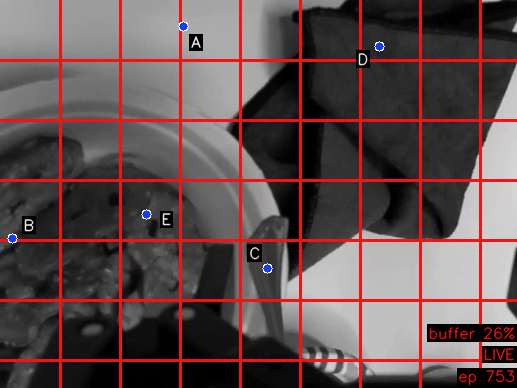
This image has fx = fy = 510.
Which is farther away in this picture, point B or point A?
I'd go with point A.
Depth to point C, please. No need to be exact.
Around 19cm.
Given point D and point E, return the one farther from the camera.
Point D is further away.
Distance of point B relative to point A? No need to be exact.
Around 13cm.
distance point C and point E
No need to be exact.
About 5cm apart.
